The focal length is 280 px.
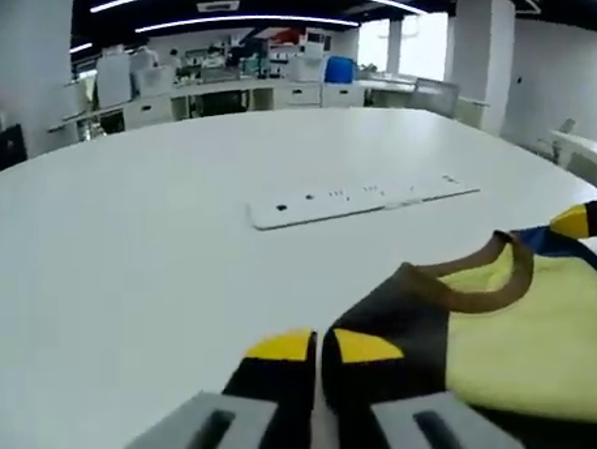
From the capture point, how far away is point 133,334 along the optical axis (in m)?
0.141

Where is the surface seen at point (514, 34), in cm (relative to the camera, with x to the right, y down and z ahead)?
(375.8, -337.7, 282.9)

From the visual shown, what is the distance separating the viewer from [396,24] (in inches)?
190.67

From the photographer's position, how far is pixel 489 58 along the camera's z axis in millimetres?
2717

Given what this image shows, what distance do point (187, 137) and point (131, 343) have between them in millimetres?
493

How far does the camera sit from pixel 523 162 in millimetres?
452

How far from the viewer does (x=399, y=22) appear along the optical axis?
4.767m

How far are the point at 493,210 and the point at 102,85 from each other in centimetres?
233.0

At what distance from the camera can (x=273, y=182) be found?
0.325 m

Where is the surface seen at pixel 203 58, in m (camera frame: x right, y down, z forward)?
(-2.027, -3.398, 4.713)

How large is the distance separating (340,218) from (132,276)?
0.192 meters

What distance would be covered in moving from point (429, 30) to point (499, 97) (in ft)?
7.539

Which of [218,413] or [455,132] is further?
[455,132]

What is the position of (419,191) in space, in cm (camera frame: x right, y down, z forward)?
(14.3, -3.9, 30.5)

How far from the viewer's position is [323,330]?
15.1cm

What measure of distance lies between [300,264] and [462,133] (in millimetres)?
667

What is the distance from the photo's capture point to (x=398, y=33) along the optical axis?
4.920 meters

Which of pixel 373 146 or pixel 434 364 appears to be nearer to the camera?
pixel 434 364

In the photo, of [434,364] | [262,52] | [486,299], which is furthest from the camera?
[262,52]

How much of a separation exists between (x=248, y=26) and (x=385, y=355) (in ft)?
23.275

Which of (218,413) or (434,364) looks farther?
(434,364)

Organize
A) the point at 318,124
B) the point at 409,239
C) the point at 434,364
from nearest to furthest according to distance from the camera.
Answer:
1. the point at 434,364
2. the point at 409,239
3. the point at 318,124

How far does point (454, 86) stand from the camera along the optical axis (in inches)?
80.65
